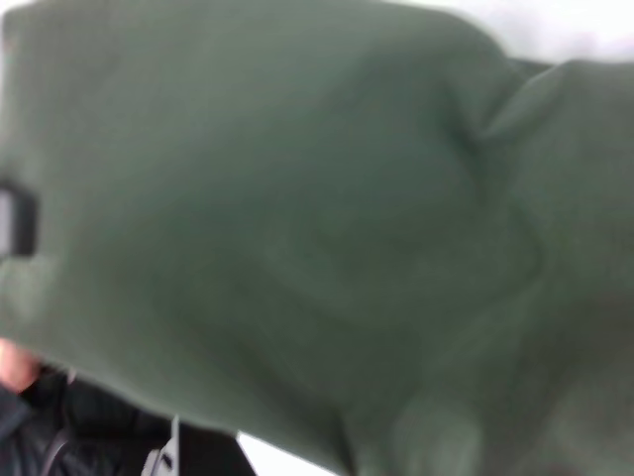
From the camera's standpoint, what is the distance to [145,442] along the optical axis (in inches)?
68.83

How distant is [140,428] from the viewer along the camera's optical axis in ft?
5.62

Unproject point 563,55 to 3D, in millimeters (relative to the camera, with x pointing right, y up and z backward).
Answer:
(105, 81, -264)

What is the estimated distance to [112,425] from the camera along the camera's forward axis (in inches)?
65.12

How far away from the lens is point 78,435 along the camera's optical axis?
1590 mm

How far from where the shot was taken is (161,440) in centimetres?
179.4

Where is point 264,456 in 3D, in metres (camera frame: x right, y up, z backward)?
(-0.040, -0.148, -0.415)

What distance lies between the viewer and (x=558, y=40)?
269mm

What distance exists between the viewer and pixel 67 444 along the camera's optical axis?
62.39 inches

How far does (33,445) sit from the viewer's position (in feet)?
5.11

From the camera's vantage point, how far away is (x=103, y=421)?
1643 mm
